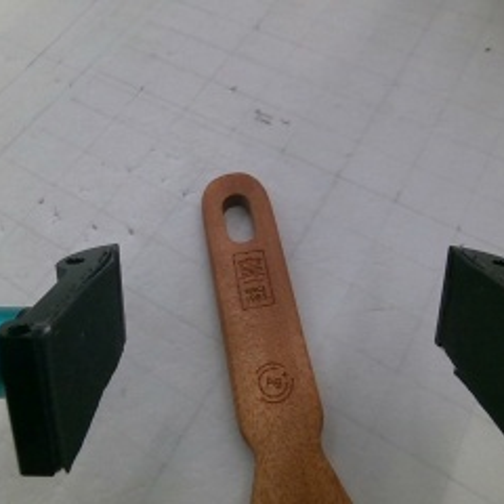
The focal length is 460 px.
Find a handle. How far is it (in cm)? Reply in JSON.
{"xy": [269, 364], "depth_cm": 14.0}
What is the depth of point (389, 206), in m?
0.172
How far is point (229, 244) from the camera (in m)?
0.159
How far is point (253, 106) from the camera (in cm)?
19.6
